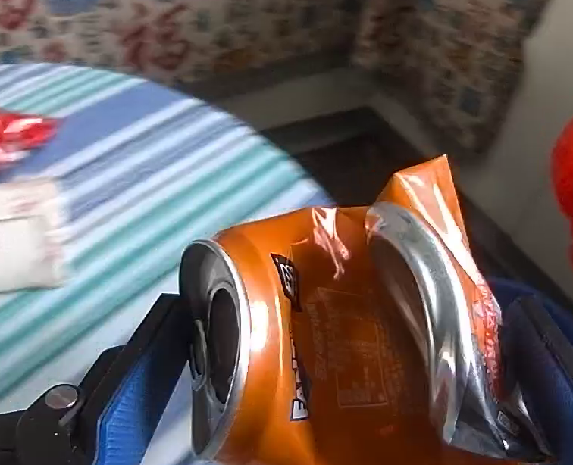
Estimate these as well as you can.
How far is the orange can seen at <320, 341> from me, looking through this camera?
About 9.5 centimetres.

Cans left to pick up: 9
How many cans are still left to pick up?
There are 9 cans left to pick up.

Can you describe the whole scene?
A gripper with dark and blue fingers holds a dented orange can in the foreground. Behind it is a rounded surface with blue, green and white stripes, with a red item and a whitish item on it. The background is blurry, with a patterned covering that has red characters on it.

Estimate the real-world distance between the orange can seen at <320, 341> and the spot at pixel <0, 7>.
About 66.8 centimetres.

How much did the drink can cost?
I can't tell the can's price from this photo.

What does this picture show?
A crushed orange can is held between the jaws of a gripper, with a striped round surface behind it.

